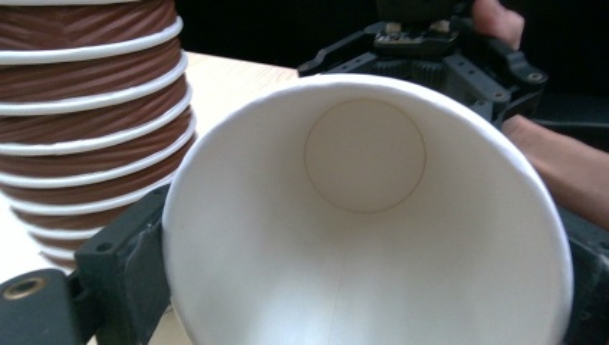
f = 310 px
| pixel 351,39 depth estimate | 8.1 inches |
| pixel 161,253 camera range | 2.8 inches |
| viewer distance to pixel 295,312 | 3.5 inches |
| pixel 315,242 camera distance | 4.1 inches |
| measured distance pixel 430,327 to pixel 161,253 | 2.7 inches |
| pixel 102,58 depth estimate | 4.0 inches |
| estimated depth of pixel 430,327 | 3.1 inches |
